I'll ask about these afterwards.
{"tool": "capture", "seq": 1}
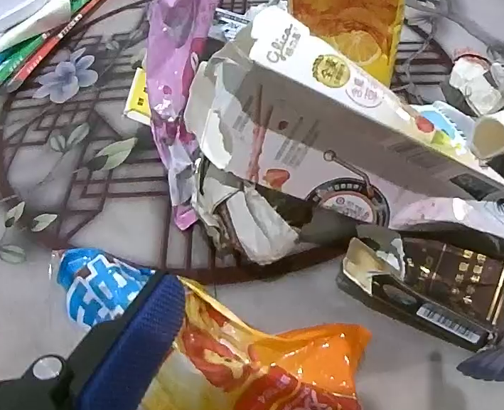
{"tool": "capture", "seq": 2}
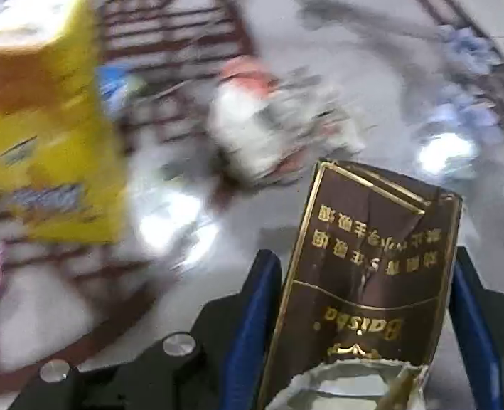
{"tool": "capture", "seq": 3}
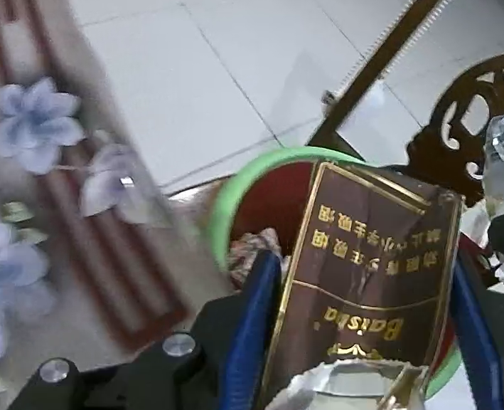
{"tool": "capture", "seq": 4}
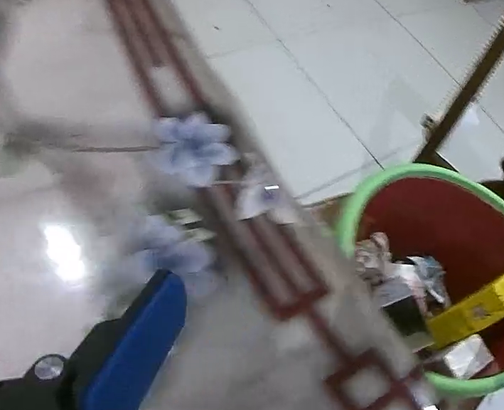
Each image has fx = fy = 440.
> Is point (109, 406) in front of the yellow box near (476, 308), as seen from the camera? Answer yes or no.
yes
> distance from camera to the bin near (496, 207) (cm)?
around 43.7 cm
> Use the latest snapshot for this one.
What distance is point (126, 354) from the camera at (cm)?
around 9.3 cm
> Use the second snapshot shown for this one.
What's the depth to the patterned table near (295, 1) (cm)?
around 34.6 cm
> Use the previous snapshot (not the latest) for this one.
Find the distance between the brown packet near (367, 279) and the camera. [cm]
around 11.4 cm
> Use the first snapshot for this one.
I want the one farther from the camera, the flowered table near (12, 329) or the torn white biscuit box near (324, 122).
the flowered table
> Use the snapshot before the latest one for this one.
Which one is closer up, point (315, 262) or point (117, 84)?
point (315, 262)
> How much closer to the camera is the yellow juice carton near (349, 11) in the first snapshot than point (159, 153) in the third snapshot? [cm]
92.7 cm
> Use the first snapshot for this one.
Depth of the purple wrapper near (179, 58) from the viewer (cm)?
around 23.7 cm
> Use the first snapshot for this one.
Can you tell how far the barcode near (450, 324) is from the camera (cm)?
around 19.0 cm
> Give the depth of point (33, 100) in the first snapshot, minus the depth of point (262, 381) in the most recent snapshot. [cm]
12.6 cm
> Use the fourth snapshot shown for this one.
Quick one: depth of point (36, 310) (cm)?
around 24.8 cm
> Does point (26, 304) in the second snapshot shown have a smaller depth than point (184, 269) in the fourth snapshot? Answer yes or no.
yes
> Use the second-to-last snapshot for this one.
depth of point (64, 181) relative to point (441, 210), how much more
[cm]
around 11.5 cm
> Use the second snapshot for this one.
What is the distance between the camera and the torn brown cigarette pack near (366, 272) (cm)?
around 11.3 cm
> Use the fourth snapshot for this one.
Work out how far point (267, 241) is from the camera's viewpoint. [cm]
around 29.1 cm
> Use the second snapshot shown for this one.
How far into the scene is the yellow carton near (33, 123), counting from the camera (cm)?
around 14.9 cm
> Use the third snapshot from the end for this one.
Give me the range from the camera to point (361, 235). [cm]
around 11.5 cm
